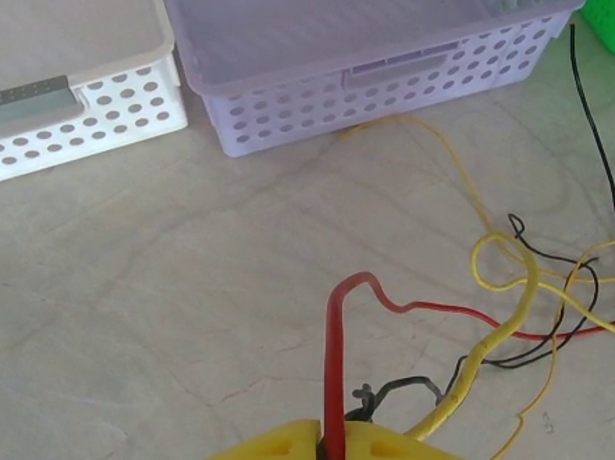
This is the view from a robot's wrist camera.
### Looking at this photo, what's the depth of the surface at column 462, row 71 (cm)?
37.0

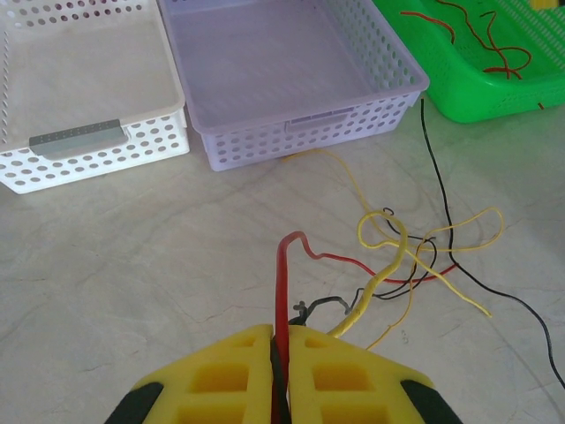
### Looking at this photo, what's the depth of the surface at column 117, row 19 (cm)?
50.4

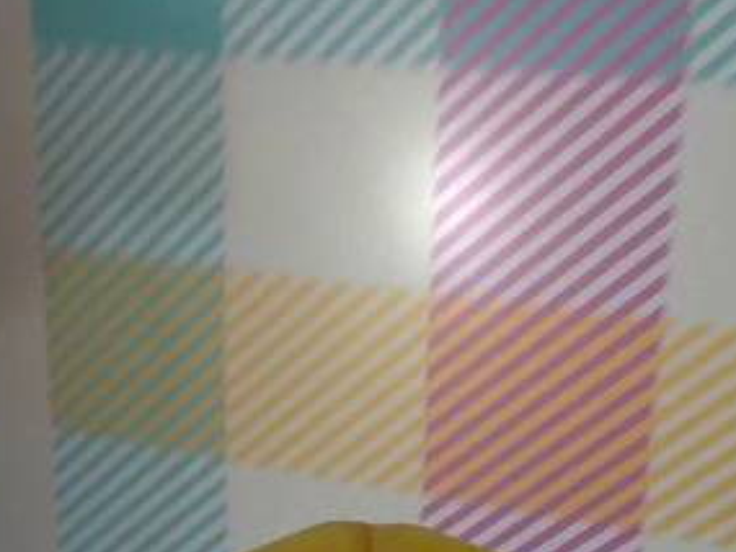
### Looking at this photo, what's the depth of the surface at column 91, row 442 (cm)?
46.6

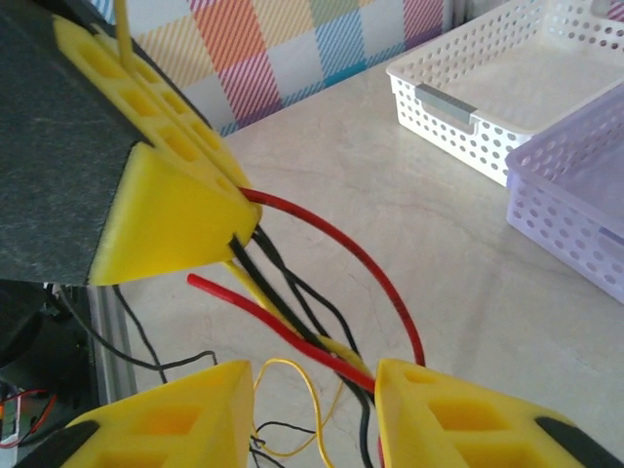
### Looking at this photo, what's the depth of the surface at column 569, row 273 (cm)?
33.0

